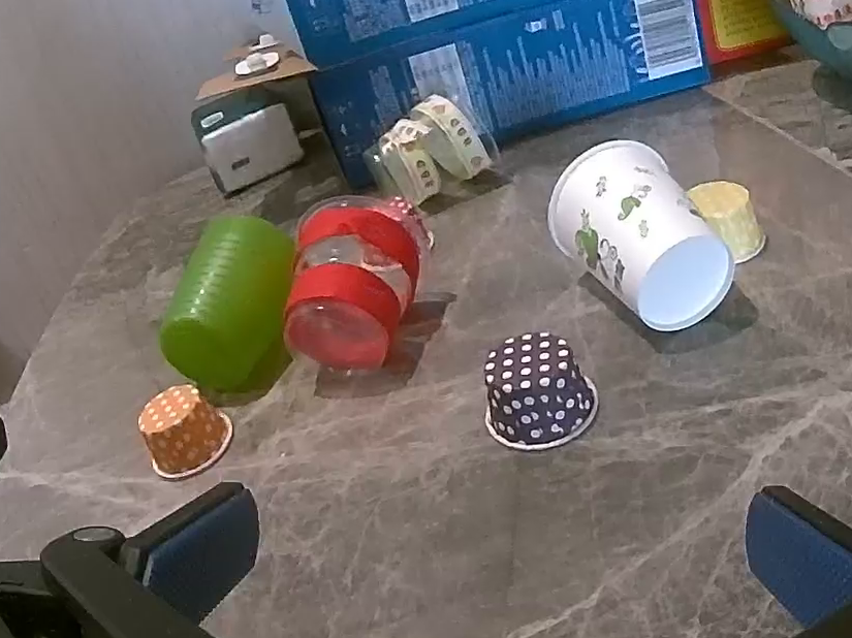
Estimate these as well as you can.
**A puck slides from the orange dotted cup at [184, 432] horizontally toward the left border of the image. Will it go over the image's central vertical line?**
No

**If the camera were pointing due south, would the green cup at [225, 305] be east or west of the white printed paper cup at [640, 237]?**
East

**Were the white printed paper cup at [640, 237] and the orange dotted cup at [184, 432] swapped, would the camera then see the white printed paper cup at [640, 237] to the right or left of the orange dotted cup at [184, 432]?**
Left

